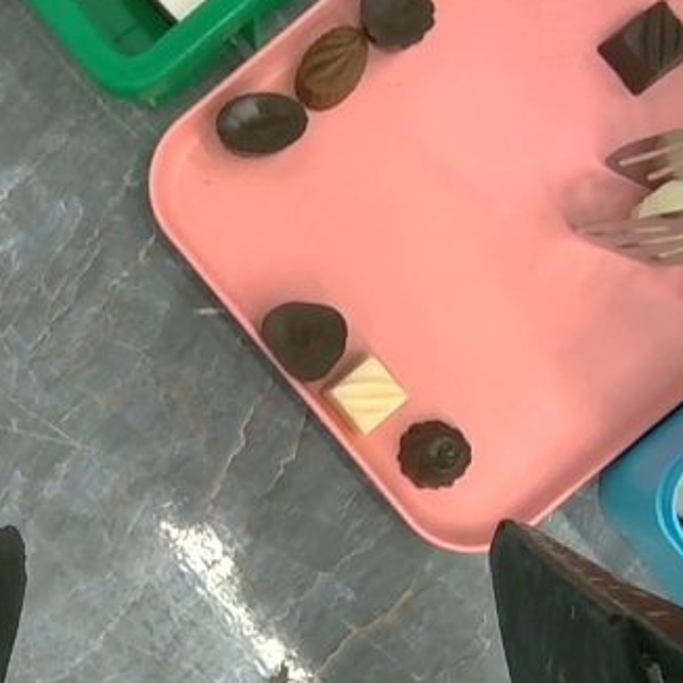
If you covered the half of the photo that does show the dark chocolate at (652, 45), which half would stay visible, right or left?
left
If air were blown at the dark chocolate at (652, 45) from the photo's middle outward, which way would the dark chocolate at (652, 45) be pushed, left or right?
right
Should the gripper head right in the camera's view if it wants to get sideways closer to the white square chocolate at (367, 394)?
yes
